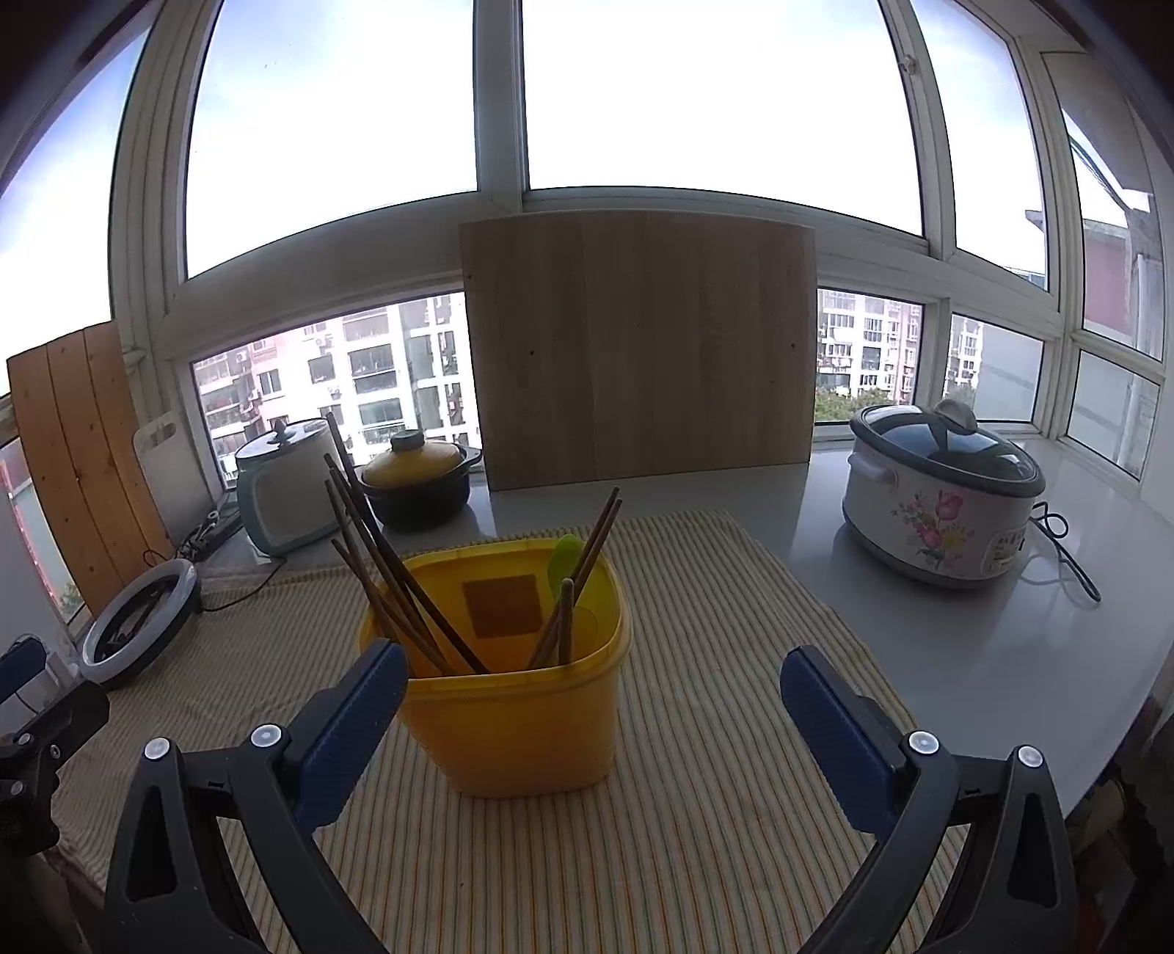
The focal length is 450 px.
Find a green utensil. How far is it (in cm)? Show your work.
Pixel: (569, 548)
Opposite edges: (551, 595), (573, 534)
Apparent span = sqrt((573 - 551)^2 + (595 - 534)^2) = 65 px
Real span: about 4.1 cm
Depth = focal length * real span / apparent span = 450 * 4.1 / 65 = 28.4 cm
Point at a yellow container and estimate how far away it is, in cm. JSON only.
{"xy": [515, 730], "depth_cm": 20.7}
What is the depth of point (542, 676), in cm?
18.7
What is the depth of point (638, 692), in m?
0.34
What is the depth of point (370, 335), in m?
0.66
